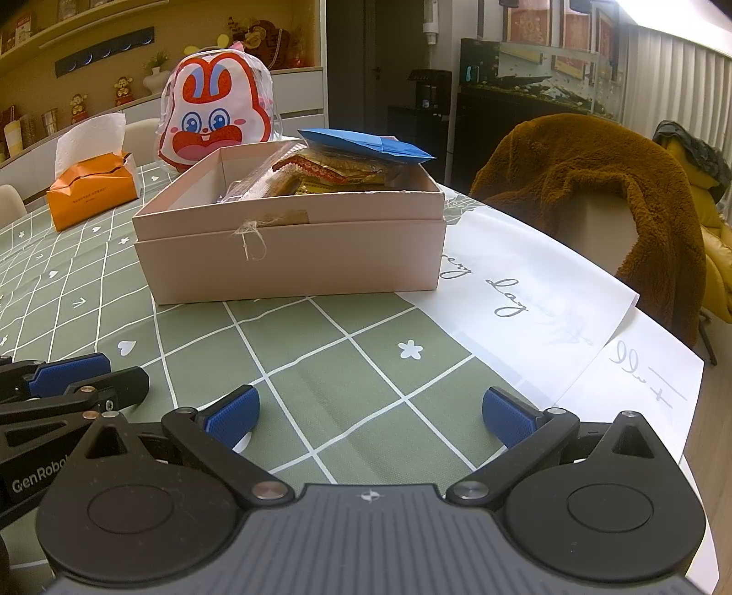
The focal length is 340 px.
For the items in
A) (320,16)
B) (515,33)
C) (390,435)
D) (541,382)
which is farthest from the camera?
(515,33)

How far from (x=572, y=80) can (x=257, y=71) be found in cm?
192.4

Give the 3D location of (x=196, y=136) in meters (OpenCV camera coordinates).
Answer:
(-0.279, -0.276, 0.448)

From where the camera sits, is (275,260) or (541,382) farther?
(275,260)

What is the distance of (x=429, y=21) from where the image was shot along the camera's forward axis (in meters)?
1.727

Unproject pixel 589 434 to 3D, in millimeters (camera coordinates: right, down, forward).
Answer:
(60, 34, 74)

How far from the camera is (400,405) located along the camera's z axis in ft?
0.507

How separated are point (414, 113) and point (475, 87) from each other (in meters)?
0.468

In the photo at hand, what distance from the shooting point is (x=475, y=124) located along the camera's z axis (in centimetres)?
193.4

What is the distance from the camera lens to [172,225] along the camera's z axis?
178 millimetres

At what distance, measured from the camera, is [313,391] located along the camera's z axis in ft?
0.524

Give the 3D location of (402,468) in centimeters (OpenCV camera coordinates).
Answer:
(1.4, 6.5, 12.9)

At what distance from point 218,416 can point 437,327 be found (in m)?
0.136

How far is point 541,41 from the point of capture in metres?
1.861

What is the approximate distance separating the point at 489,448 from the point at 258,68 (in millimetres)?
583

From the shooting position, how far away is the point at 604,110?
1.336 meters

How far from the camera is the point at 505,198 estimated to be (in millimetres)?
610

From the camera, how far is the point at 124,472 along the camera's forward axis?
0.050 m

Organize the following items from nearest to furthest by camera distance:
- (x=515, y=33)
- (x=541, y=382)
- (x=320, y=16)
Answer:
1. (x=541, y=382)
2. (x=320, y=16)
3. (x=515, y=33)

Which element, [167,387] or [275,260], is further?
[275,260]

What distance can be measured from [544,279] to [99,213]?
22.99 inches

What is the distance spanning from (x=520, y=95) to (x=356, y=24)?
1854 mm

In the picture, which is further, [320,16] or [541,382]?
[320,16]
